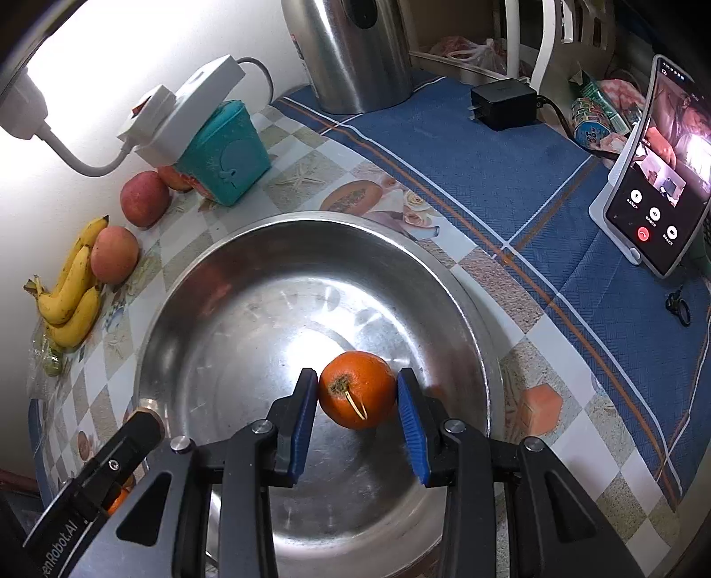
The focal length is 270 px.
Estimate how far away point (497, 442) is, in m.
0.07
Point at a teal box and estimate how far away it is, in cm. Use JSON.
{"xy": [225, 157], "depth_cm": 19.8}
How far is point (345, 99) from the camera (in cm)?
24.6
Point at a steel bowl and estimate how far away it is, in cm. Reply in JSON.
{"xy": [297, 290], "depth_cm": 18.0}
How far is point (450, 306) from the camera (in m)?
0.12
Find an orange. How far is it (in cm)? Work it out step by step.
Position in the image: (356, 386)
Endpoints: (357, 351), (357, 429)
Span in the image = 429 - 351 = 78 px
Actual span ≈ 3.4 cm
Depth = focal length × actual span / span in the image = 270 × 3.4 / 78 = 11.8 cm
